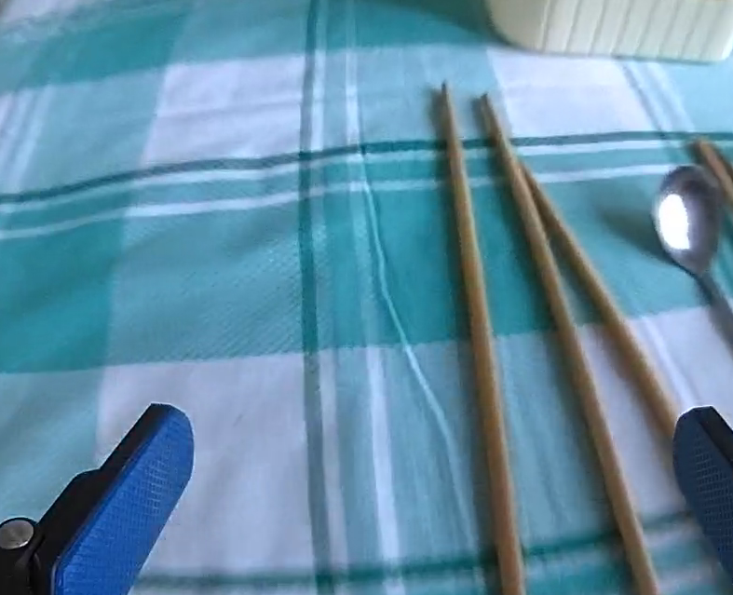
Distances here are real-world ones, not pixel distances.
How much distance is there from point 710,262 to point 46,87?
1.203 feet

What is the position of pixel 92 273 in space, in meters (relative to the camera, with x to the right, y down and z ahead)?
(-0.117, -0.008, 0.225)

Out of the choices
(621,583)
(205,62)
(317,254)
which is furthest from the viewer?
(205,62)

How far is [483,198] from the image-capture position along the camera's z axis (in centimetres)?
23.9

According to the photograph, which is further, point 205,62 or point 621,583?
point 205,62

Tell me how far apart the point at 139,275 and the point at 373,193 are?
0.104 metres

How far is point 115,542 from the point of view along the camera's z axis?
0.084m

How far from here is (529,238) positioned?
0.225 meters

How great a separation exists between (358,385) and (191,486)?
0.068 meters

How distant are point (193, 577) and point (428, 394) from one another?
0.336 ft

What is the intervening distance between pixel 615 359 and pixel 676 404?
29mm

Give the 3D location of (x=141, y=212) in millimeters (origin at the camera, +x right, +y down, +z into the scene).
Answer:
(-101, -36, 240)

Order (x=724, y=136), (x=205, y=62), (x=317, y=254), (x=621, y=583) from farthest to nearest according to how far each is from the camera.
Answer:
(x=205, y=62), (x=724, y=136), (x=317, y=254), (x=621, y=583)

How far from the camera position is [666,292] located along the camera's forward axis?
0.211m

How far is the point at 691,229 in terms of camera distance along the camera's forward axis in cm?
21.3

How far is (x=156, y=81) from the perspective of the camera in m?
0.287

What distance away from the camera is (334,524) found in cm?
17.4

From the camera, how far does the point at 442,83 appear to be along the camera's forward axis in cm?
27.7

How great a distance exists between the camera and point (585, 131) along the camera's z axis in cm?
25.8

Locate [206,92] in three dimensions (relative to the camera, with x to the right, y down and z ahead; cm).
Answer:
(-8.6, -10.4, 27.9)

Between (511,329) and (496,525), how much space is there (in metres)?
0.073

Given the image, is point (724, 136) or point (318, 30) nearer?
point (724, 136)
